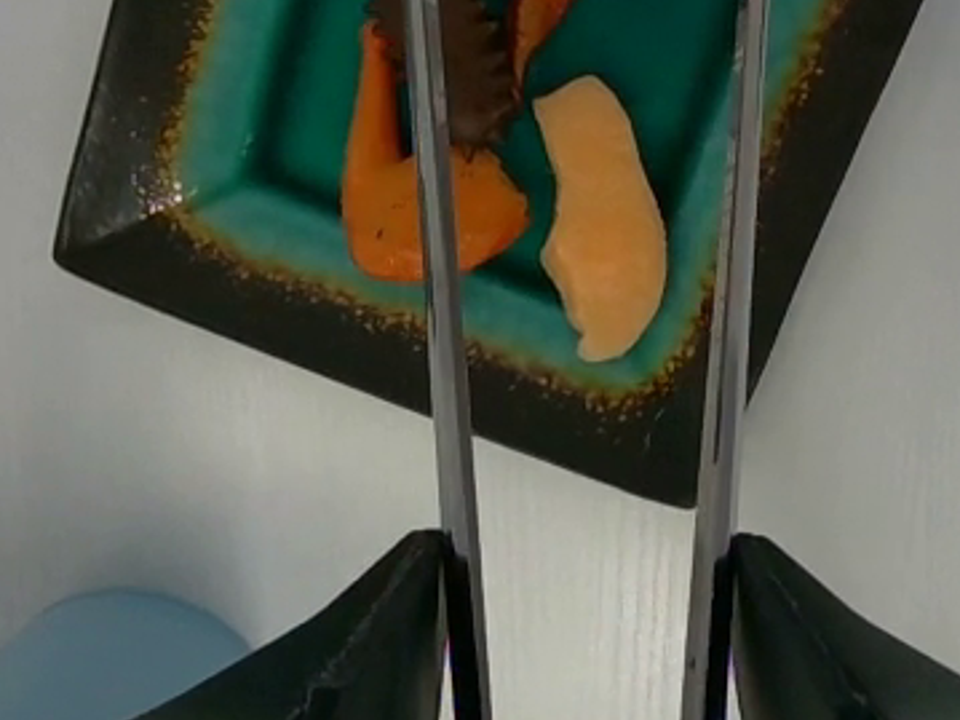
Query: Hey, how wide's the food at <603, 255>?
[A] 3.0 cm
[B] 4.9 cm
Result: A
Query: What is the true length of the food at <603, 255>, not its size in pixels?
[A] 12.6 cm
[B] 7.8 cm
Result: B
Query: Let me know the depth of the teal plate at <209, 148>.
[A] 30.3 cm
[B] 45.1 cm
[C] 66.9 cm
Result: A
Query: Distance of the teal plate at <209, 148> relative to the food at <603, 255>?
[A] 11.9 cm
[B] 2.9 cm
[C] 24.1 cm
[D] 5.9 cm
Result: A
